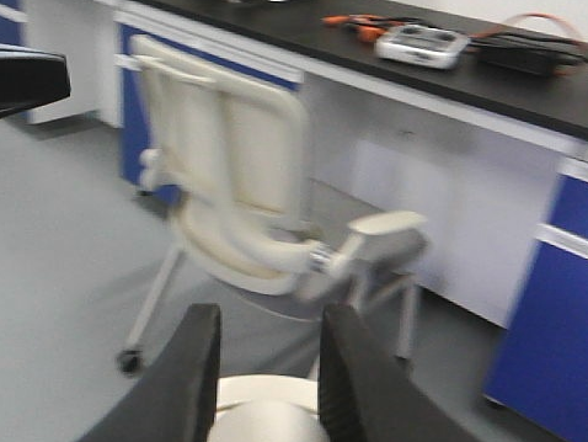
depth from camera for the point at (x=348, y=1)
1.93 metres, roughly.
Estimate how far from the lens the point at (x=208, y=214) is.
Estimated at 1.14 metres.
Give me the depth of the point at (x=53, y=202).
Somewhere near 2.15 metres.
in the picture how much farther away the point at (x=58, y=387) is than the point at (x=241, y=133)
Roughly 0.48 metres.
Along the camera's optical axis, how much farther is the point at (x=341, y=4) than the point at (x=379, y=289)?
Approximately 0.61 metres.
